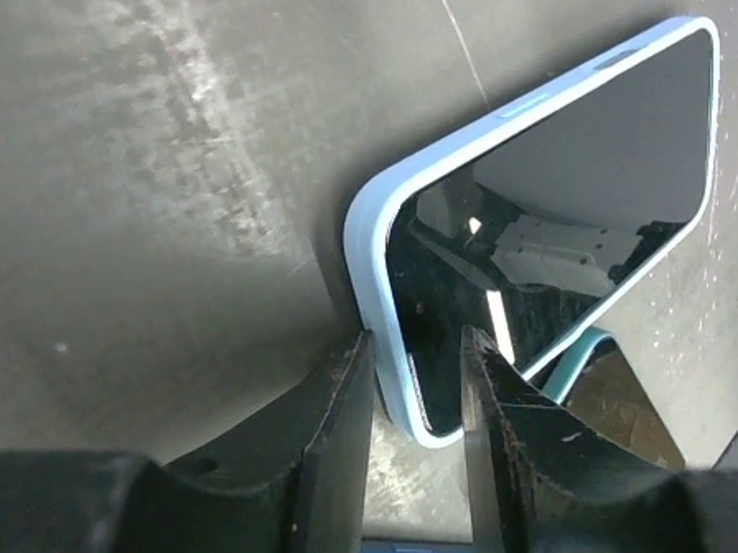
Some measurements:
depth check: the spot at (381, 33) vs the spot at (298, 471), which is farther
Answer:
the spot at (381, 33)
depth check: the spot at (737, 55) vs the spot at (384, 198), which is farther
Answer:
the spot at (737, 55)
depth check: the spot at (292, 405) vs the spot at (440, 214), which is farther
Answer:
the spot at (440, 214)
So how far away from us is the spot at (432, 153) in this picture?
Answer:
14.3 centimeters
